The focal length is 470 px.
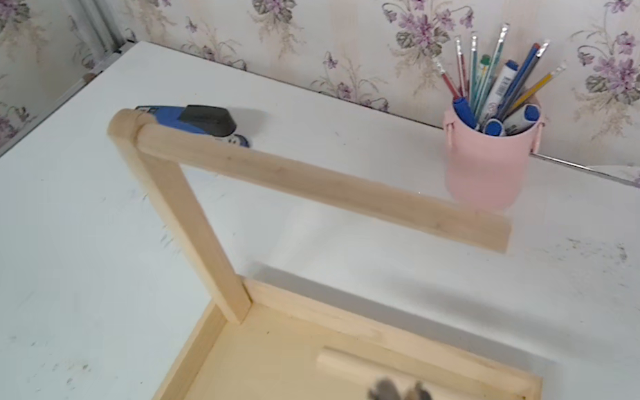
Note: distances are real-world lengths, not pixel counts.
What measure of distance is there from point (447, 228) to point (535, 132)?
263 millimetres

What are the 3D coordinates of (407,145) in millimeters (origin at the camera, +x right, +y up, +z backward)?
(117, 67, -593)

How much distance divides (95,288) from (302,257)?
0.21 meters

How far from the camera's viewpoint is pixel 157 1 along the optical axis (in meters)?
0.72

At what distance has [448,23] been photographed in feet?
1.70

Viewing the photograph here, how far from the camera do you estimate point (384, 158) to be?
0.58 metres

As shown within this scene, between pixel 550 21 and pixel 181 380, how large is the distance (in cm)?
48.9

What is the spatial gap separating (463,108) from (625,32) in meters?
0.19

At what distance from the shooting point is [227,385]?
456 mm

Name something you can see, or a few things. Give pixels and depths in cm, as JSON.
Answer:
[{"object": "pale wooden display stand", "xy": [318, 184], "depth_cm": 25.9}]

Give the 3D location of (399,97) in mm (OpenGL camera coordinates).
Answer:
(114, 133, -630)

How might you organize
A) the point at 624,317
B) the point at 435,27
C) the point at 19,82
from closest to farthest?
the point at 624,317 < the point at 435,27 < the point at 19,82

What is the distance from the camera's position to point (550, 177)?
53.3 cm

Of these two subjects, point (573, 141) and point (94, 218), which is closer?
point (573, 141)

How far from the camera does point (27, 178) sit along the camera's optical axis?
2.104 feet

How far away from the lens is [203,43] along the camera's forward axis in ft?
2.43

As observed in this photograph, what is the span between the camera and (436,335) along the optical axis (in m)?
0.45

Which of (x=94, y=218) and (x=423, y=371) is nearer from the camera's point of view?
(x=423, y=371)
